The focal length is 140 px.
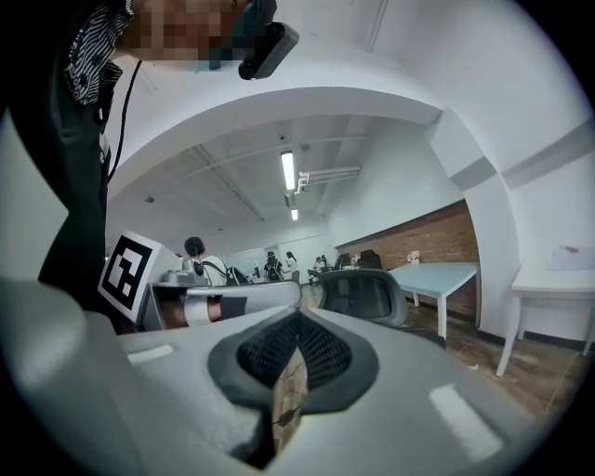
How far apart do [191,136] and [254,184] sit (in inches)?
119.96

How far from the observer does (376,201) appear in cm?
251.7

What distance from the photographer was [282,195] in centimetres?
463.0

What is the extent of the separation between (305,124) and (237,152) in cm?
140.9

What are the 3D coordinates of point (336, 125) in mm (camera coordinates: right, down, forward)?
(672, -1974, 2057)

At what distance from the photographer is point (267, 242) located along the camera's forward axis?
6152mm

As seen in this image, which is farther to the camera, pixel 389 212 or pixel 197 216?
pixel 197 216

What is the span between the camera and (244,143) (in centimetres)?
226.2

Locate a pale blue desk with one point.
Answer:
(444, 274)

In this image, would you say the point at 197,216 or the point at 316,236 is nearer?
the point at 197,216

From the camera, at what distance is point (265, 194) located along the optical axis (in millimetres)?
4340

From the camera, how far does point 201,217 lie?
4.791m

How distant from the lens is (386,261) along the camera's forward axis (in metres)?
2.760

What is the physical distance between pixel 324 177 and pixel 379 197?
1.197 metres

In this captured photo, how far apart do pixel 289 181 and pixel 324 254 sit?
404.3cm

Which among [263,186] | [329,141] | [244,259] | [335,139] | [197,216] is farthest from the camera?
[244,259]

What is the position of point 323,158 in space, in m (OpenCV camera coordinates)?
(0.581, -1.836, 2.986)

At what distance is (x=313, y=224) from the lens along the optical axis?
250.03 inches
